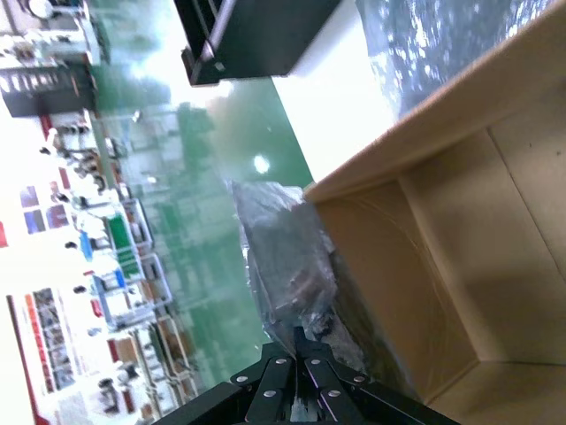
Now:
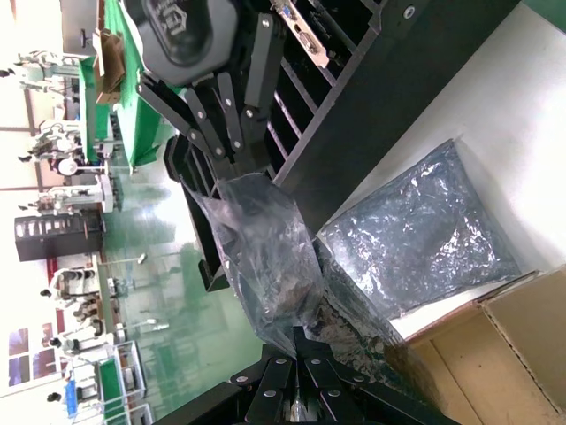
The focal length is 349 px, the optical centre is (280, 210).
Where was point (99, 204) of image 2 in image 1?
[85, 55]
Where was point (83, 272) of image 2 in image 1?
[77, 128]
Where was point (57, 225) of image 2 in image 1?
[43, 80]
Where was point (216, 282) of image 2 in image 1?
[200, 73]
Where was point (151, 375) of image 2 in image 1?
[157, 230]
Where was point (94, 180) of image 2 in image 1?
[74, 25]
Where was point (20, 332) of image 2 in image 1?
[28, 189]
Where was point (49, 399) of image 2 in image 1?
[66, 246]
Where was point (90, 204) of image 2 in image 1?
[75, 56]
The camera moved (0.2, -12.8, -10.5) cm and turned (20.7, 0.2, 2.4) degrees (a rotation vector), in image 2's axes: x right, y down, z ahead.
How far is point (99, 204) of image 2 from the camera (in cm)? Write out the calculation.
Match in image 1: (85, 55)
Lens distortion: small
With the camera's turn undone = (85, 55) rotated by (-20.7, -0.2, -2.4) degrees = (96, 197)
Parallax in y = 197 − 204 = -7 px, too small to triangulate
Depth ≈ 643.7 cm
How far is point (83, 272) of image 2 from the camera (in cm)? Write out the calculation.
Match in image 1: (77, 128)
Lens distortion: small
With the camera's turn undone = (77, 128) rotated by (-20.7, -0.2, -2.4) degrees = (78, 264)
Parallax in y = 264 − 272 = -8 px, too small to triangulate
Depth ≈ 430.4 cm
